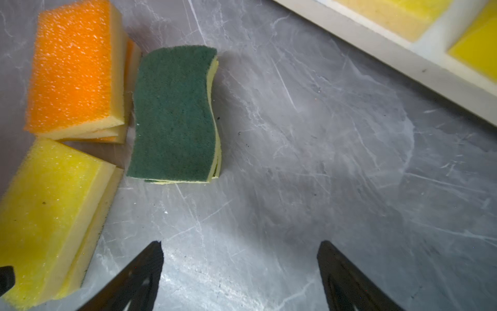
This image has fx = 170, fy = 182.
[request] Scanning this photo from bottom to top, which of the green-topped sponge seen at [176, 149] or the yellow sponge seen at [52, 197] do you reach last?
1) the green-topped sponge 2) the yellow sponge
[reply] 1
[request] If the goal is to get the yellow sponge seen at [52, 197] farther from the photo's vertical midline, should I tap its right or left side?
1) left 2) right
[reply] 2
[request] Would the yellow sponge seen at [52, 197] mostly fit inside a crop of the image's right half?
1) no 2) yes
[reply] 1
